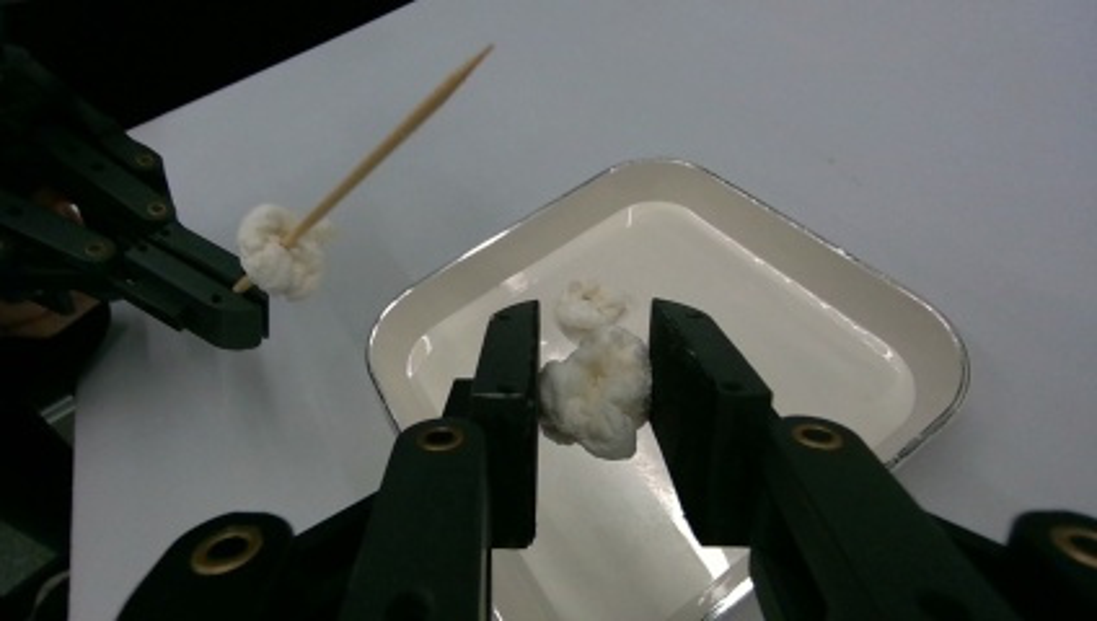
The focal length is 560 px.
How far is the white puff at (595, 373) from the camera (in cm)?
9.4
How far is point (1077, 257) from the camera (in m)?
0.184
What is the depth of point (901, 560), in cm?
4.9
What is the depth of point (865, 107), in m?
0.256
